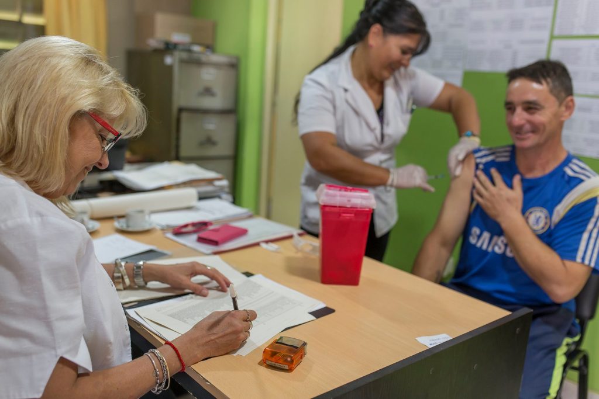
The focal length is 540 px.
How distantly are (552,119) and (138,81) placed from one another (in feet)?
9.28

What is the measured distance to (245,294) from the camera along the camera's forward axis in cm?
135

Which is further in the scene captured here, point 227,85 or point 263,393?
point 227,85

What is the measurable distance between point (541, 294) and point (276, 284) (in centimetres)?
89

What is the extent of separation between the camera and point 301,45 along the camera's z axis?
11.7 feet

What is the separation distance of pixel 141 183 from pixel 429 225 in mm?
1483

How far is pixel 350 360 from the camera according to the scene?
108 cm

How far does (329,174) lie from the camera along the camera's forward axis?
2.06m

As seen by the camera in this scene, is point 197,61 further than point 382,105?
Yes

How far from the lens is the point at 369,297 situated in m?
1.41

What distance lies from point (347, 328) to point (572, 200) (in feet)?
2.99

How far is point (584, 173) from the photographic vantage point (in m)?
1.69

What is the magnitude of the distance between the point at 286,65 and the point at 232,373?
2892 millimetres

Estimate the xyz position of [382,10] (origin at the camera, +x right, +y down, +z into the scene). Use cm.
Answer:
(32, -72, 203)

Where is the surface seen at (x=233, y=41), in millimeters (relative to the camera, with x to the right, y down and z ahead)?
(-461, -1106, 3756)

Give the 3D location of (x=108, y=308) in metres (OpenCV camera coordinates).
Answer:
(-0.34, 0.19, 0.94)

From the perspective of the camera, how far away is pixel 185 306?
127cm

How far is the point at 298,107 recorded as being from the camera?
2238 millimetres

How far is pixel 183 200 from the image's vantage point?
7.09ft

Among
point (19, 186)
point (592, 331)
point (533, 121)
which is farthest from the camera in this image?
point (592, 331)

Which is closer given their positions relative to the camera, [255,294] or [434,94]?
[255,294]

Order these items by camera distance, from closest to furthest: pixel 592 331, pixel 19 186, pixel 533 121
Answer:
pixel 19 186 → pixel 533 121 → pixel 592 331

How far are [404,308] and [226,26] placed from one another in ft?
9.85
